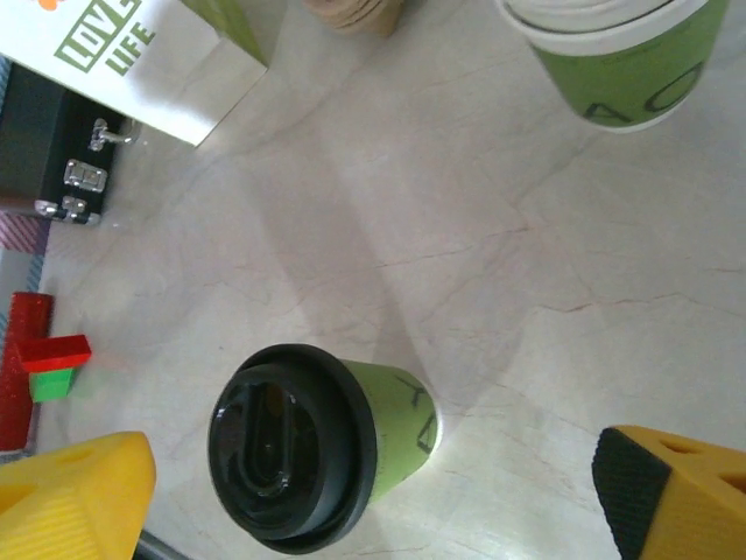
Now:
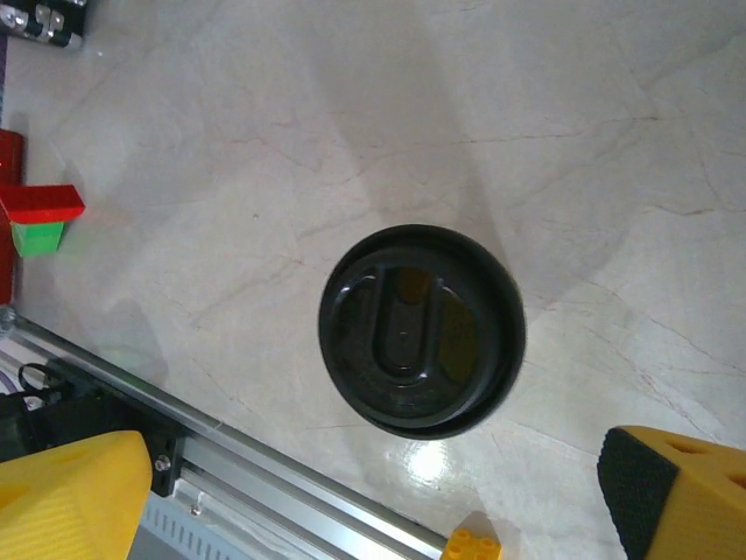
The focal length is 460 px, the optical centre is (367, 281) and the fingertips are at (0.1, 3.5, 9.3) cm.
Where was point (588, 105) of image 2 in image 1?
[471, 224]
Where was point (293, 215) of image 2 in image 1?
[249, 344]
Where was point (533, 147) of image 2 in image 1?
[433, 265]
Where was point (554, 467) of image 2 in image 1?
out of view
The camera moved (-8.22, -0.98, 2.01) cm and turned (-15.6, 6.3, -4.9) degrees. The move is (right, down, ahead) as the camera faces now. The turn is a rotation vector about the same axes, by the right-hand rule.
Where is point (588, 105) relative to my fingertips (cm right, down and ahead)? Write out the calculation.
Match in image 1: (471, 224)
Lens distortion: small
With the camera's turn undone = (471, 224) rotated by (15.6, -6.3, 4.9) degrees = (434, 99)
Shift in x = 434 − 588 = -154 px
Pixels from centre = 434 − 367 = 67 px
Depth = (focal length × move right − pixels from centre × move ahead) ÷ shift = (460 × (-8.22) − 67 × 2.01) ÷ (-154) = (-3781.2 − 134.67) ÷ (-154) = -3915.87 ÷ (-154) = 25.4 cm
Right of the camera ≈ 12.4 cm
Down from the camera ≈ -9.9 cm
Offset = (right, down, depth) − fingertips = (12.4, -9.9, 25.4) − (0.1, 3.5, 9.3) = (12.3, -13.4, 16.1) cm
Between the fingers? no
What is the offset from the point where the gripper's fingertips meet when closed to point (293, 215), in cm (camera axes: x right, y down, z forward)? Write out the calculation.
Match in image 1: (249, 344)
Lens distortion: small
With the camera's turn undone = (249, 344) rotated by (15.6, -6.3, 4.9) degrees = (193, 205)
Shift in x = 193 − 293 = -100 px
Pixels from centre = 193 − 367 = -174 px
Depth = (focal length × move right − pixels from centre × move ahead) ÷ shift = (460 × (-8.22) − (-174) × 2.01) ÷ (-100) = (-3781.2 − (-349.74)) ÷ (-100) = -3431.46 ÷ (-100) = 34.3 cm
Right of the camera = (x − centre x) × depth ÷ focal length = (293 − 367) × 34.3 ÷ 460 = -5.5 cm
Down from the camera = (y − centre y) × depth ÷ focal length = (215 − 281) × 34.3 ÷ 460 = -4.9 cm
Offset = (right, down, depth) − fingertips = (-5.5, -4.9, 34.3) − (0.1, 3.5, 9.3) = (-5.6, -8.4, 25.0) cm
Between the fingers? no
